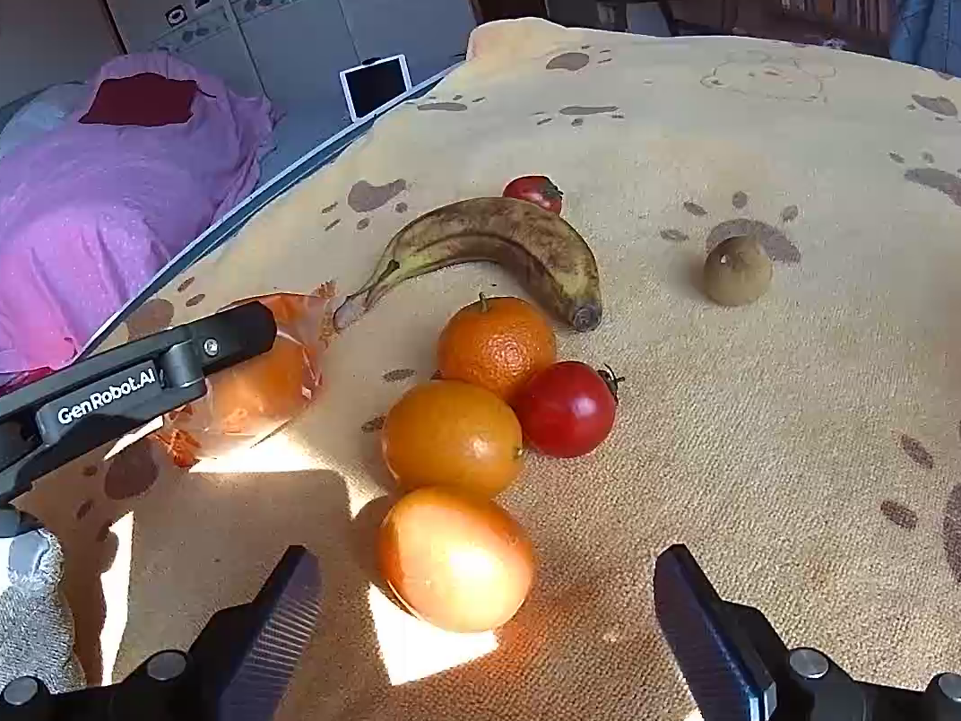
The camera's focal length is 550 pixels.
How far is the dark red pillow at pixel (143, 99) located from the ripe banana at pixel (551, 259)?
Around 2.114 meters.
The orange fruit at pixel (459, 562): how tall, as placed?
Around 0.032 meters.
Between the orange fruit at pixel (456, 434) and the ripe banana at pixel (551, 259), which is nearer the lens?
The orange fruit.
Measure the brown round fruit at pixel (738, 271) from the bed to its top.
Around 0.025 meters.
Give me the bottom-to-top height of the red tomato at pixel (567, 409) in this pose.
Around 0.024 meters.
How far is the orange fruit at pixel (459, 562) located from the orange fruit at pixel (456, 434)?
Around 0.040 meters.
